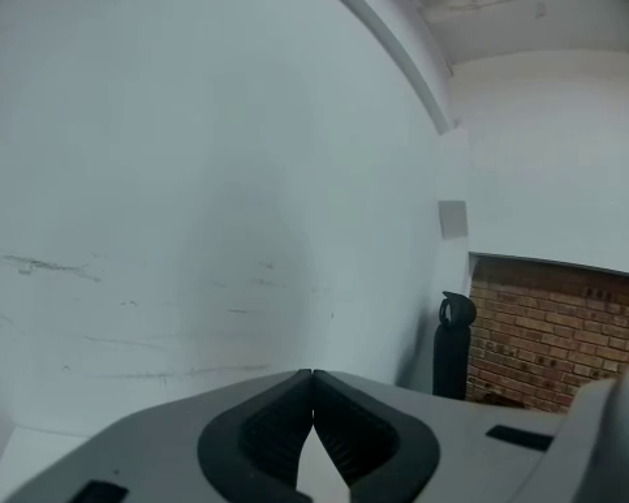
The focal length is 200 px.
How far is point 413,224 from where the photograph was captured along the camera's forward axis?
74.2cm

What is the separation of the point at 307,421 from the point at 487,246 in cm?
119.0

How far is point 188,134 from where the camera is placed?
0.842 ft

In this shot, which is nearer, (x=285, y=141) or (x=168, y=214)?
(x=168, y=214)

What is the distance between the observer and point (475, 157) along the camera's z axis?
924 millimetres

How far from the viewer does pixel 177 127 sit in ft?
0.80

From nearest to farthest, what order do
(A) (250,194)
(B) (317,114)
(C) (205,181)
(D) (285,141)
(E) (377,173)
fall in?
(C) (205,181)
(A) (250,194)
(D) (285,141)
(B) (317,114)
(E) (377,173)

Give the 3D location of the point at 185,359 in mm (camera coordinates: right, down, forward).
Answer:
(-209, 170, 254)

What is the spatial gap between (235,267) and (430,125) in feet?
4.09

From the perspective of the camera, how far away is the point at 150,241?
23.1 cm

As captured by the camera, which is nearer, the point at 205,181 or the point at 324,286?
the point at 205,181

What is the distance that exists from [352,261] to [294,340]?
0.24 m

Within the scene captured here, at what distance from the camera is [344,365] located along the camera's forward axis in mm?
499

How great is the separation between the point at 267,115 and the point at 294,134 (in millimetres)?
68

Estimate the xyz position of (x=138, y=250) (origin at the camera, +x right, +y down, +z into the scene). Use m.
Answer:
(-0.245, -0.006, 0.220)

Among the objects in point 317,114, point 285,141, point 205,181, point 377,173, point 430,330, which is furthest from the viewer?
point 430,330

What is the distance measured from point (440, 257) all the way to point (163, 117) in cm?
122.1

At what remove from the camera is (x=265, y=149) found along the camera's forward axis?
34.3cm

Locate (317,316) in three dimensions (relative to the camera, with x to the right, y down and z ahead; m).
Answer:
(0.006, 0.146, 0.430)

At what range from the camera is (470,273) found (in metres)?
0.97

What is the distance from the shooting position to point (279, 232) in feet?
1.20

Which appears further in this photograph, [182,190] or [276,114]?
[276,114]

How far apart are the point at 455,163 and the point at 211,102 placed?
1172mm
